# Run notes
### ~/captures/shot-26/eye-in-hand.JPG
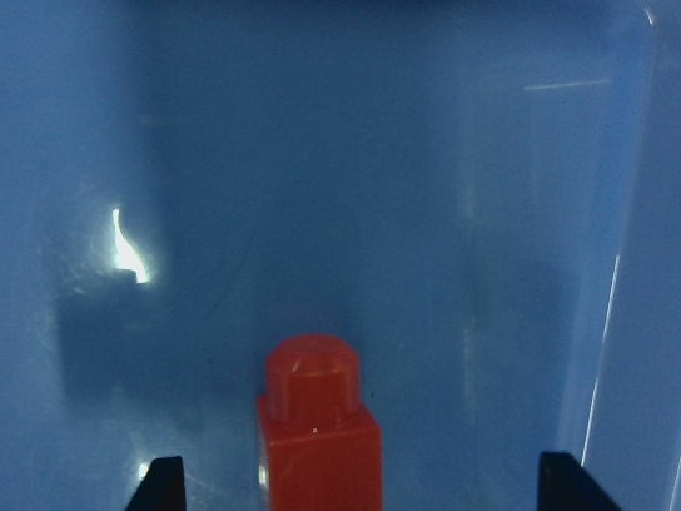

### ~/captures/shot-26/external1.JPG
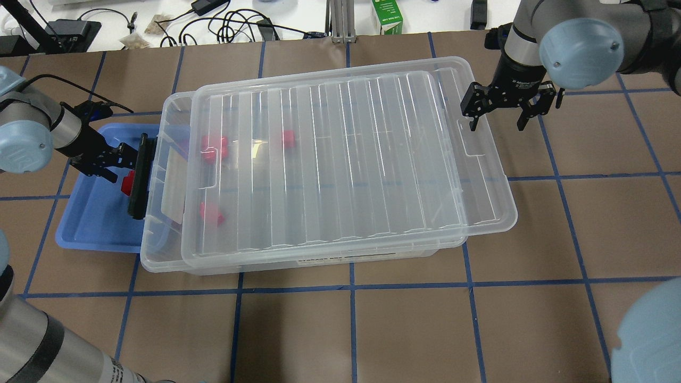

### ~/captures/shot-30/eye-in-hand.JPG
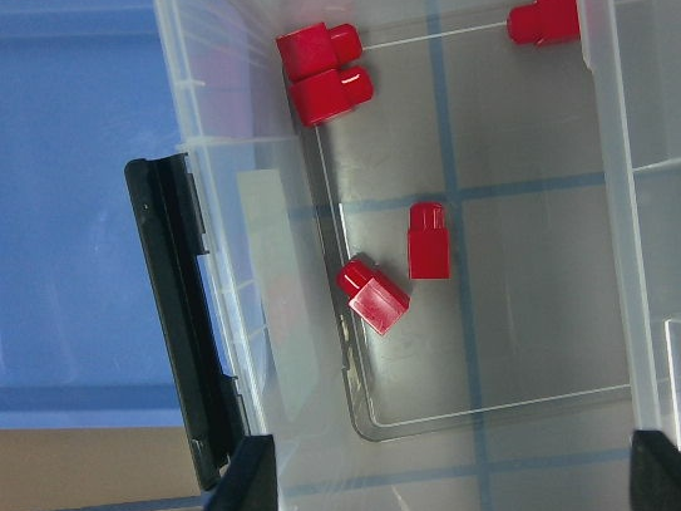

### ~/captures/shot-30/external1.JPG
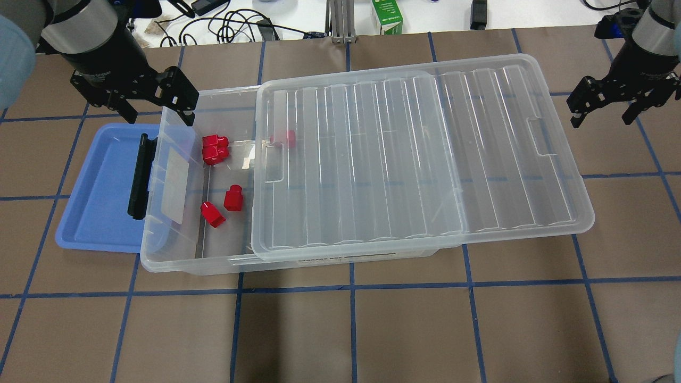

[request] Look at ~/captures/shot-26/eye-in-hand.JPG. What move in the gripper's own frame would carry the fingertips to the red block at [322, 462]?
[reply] 10 mm left, then 4 mm up, then 7 mm back
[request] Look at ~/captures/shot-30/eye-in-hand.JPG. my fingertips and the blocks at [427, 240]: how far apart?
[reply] 279 mm
